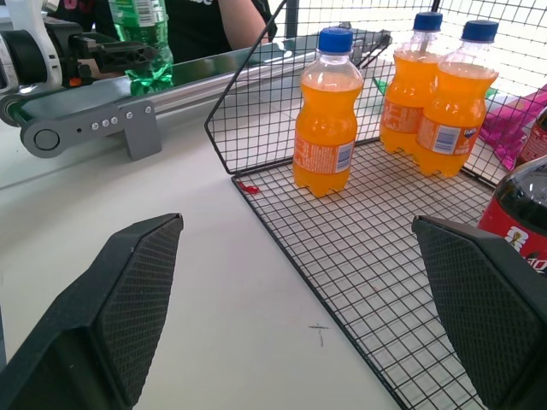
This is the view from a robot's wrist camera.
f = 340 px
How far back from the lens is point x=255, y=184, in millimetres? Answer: 378 millimetres
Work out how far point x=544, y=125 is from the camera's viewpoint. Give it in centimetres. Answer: 26.4 centimetres
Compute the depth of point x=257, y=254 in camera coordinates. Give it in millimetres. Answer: 293 millimetres
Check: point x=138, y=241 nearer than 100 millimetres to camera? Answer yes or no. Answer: yes
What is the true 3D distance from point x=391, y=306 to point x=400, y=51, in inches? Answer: 11.0 inches
